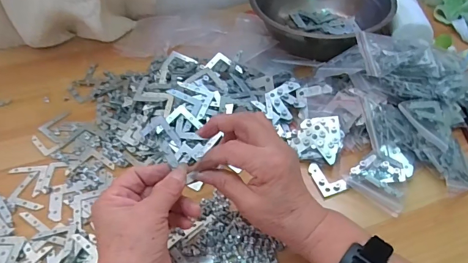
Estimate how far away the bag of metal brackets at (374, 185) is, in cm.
39.5
